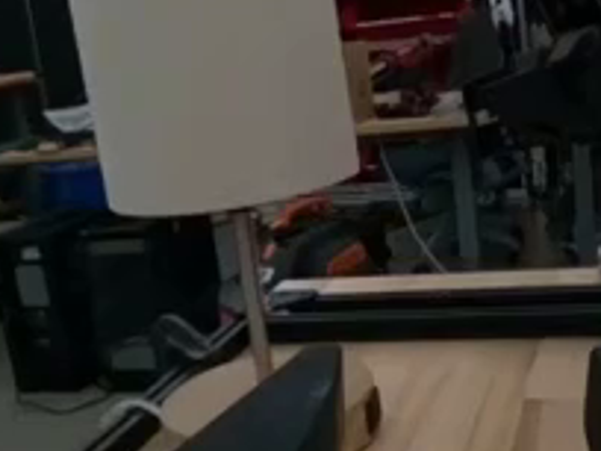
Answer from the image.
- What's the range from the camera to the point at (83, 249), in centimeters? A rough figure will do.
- 302 cm
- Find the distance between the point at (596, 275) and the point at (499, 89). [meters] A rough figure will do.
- 0.35 m
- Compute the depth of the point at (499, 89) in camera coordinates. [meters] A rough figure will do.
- 0.54 m
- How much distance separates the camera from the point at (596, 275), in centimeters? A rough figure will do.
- 83 cm
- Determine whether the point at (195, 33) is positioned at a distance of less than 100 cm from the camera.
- yes
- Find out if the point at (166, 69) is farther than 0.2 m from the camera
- yes
